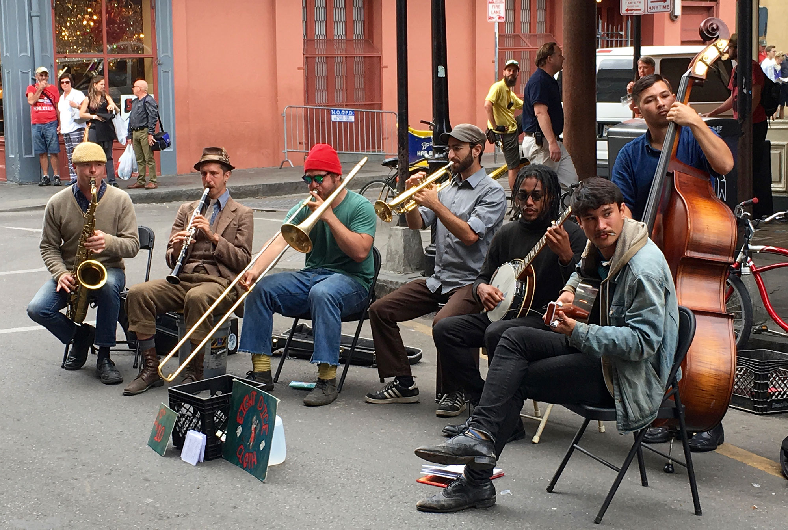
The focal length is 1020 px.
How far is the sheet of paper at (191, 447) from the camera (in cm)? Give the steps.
Edge pixels: (200, 432), (191, 464)
Physical span: about 16.2 cm
Apparent span = sqrt((200 - 191)^2 + (464 - 432)^2) = 33 px
Depth = focal length * physical span / apparent span = 1020 * 16.2 / 33 = 500.7 cm
